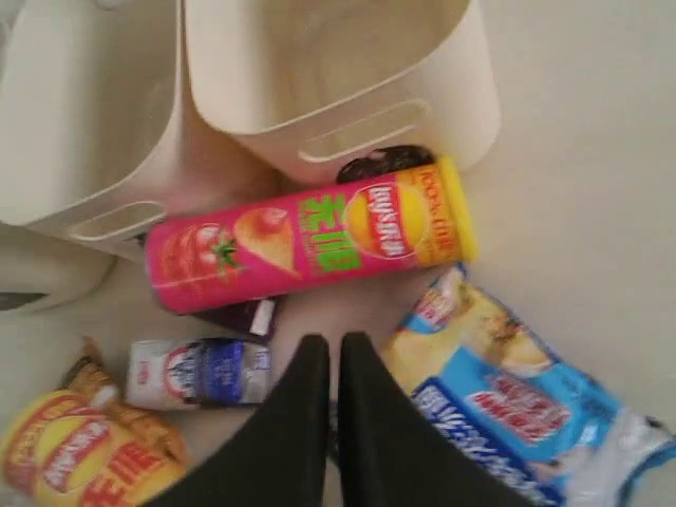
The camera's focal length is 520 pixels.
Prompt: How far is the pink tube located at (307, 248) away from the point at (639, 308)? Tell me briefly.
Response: About 19.7 cm apart.

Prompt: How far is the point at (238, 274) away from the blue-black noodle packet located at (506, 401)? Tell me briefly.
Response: About 17.4 cm apart.

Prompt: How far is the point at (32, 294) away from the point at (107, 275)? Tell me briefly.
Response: About 6.5 cm apart.

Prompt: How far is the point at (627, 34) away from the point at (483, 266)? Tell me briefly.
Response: About 19.7 cm apart.

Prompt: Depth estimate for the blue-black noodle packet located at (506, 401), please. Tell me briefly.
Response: Looks like 28.0 cm.

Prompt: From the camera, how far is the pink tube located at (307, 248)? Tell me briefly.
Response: Maybe 31.8 cm.

